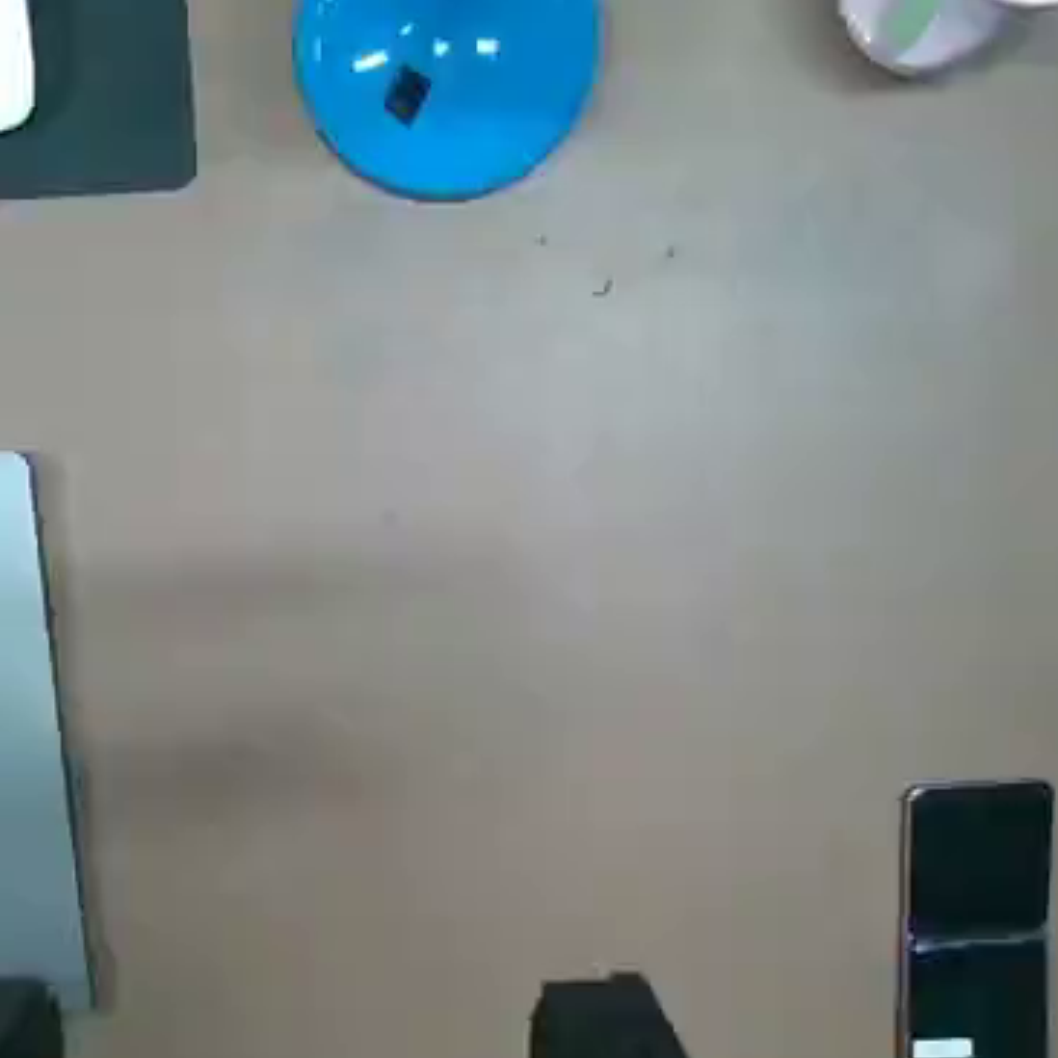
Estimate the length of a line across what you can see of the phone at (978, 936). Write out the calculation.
True span ~ 7.7 cm
Edge pixels: (901, 934), (1049, 938)
Span in the image = sqrt((1049 - 901)**2 + (938 - 934)**2) = 148 px
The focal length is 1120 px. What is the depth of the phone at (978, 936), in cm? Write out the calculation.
Distance from the camera = focal length * true span / span in the image = 1120 * 7.7 / 148 = 58.3 cm
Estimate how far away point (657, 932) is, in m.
0.58
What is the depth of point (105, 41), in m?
0.51
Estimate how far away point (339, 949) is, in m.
0.59
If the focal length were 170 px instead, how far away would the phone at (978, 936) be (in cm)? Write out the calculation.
Distance from the camera = focal length * true span / span in the image = 170 * 7.7 / 148 = 8.8 cm
